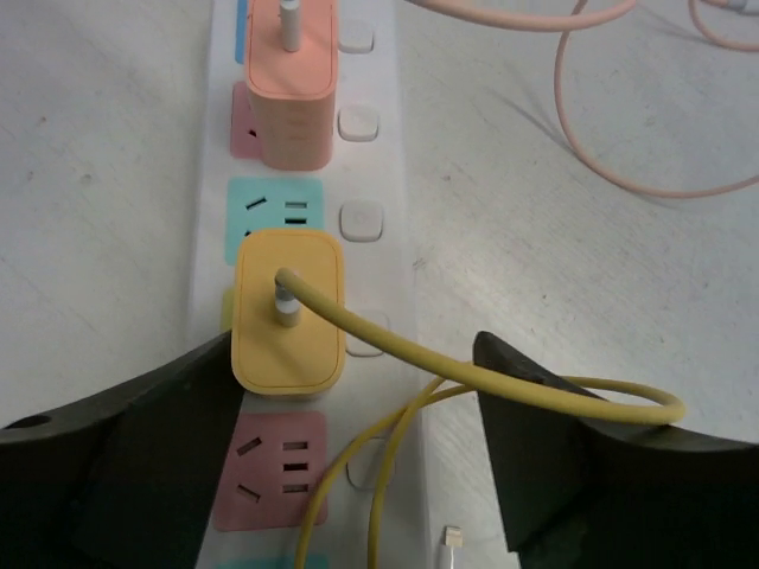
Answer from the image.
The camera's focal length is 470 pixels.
Q1. Suppose the white power strip and the yellow plug at (288, 311) were shifted, keeping their distances from the camera, so it looked straight through both. Which would be in front, the yellow plug at (288, 311) or the white power strip?
A) the yellow plug B) the white power strip
A1. A

Q2. Using screen coordinates where y increases downward, is the dy needed to move a cursor from the yellow plug at (288, 311) to the white power strip positive or negative?
A) negative B) positive
A2. A

